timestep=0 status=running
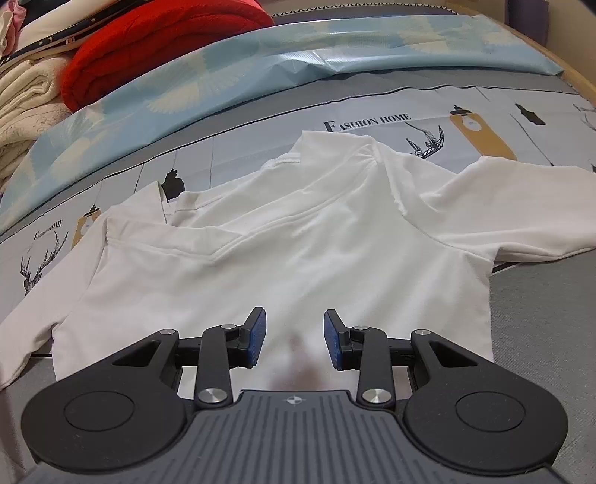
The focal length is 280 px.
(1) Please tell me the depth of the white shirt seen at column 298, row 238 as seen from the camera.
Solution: 273 mm
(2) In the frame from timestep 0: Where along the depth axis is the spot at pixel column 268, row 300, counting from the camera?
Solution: 245 mm
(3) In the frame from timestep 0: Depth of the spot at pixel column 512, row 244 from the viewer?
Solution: 215 mm
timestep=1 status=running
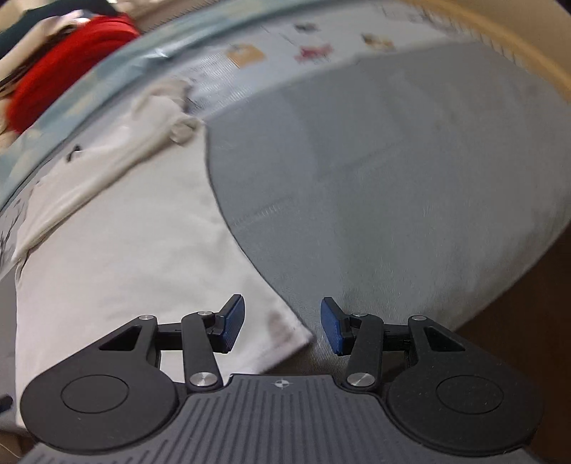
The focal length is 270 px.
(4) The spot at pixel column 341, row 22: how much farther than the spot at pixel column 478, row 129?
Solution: 201 mm
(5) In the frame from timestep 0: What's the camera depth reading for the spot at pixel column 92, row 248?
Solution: 326 mm
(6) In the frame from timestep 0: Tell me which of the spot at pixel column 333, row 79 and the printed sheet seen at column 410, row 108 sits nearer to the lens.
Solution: The printed sheet seen at column 410, row 108
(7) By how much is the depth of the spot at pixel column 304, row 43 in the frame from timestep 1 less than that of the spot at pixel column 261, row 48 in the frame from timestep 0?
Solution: 71 mm
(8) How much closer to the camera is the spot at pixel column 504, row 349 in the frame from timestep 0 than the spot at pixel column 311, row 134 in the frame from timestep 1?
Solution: 117 mm
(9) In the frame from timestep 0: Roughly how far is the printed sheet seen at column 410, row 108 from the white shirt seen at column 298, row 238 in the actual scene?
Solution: 277 mm
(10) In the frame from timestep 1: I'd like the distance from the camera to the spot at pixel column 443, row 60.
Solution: 326 mm
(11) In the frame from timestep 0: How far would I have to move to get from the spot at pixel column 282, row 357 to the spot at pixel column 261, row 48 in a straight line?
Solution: 597 mm
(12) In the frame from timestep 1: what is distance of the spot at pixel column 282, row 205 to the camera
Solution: 256 mm
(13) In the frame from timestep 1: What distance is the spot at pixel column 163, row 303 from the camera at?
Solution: 233 mm
